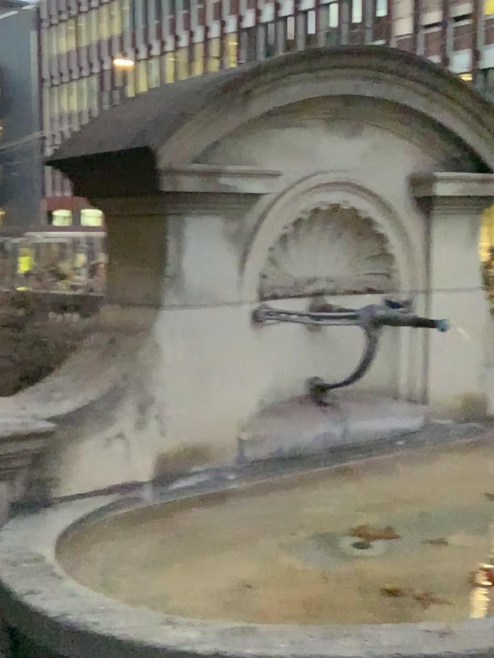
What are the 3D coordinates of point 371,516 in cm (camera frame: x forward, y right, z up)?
(360, 49, -73)

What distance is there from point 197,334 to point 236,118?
2.36ft

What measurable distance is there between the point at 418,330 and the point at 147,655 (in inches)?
83.0

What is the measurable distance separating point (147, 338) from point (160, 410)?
0.78ft

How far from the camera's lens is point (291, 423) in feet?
10.8

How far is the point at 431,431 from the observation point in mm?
3701

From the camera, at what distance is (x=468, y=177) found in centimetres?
362

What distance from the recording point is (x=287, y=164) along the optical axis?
3.15 meters

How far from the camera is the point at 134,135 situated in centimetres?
271

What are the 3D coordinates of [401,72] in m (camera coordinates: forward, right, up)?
(3.25, 0.55, 0.92)

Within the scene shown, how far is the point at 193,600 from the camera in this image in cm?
302

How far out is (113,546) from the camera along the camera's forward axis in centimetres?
280

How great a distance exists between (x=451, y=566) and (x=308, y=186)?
174 centimetres

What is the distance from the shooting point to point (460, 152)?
11.7 ft

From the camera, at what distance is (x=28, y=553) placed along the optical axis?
85.7 inches

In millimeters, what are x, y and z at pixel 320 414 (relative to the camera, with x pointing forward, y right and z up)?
(3392, 273, -318)

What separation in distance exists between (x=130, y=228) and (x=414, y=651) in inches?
62.7
